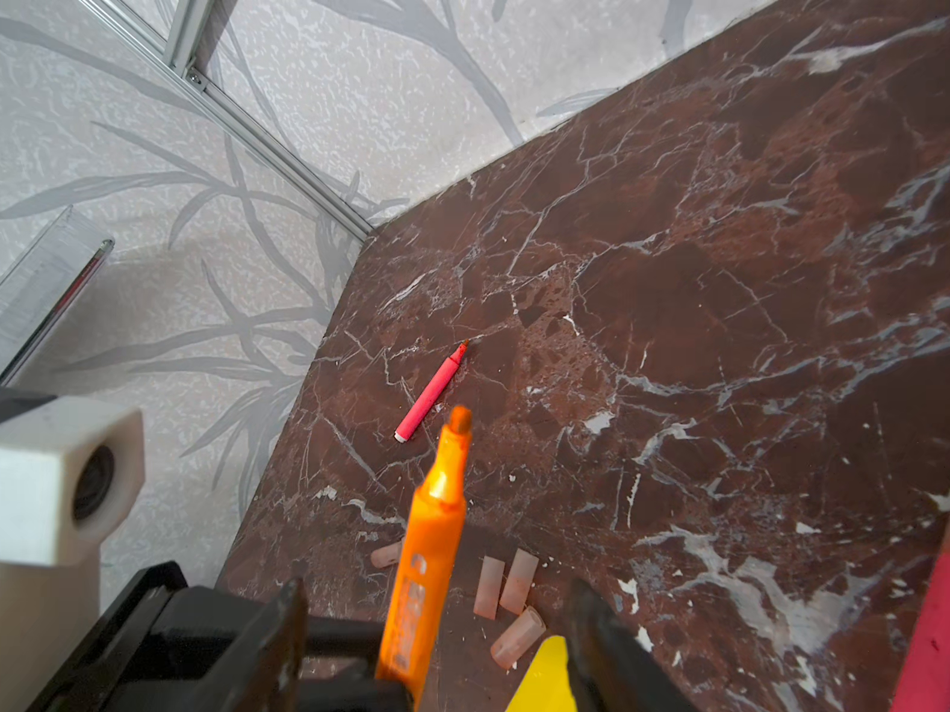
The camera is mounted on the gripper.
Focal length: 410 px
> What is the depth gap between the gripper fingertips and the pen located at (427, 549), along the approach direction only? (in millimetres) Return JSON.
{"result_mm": 16}
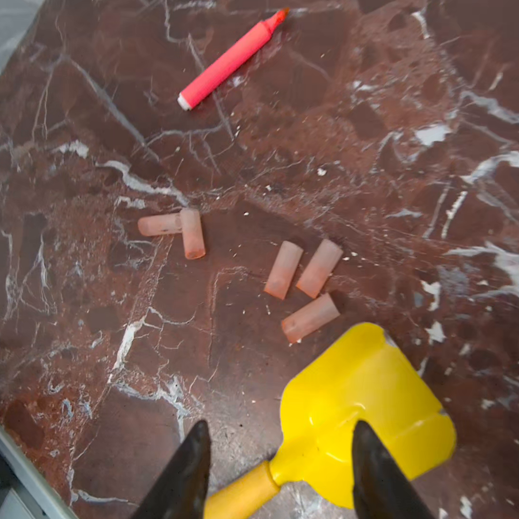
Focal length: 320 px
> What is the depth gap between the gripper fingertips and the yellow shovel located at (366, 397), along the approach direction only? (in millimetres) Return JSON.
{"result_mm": 64}
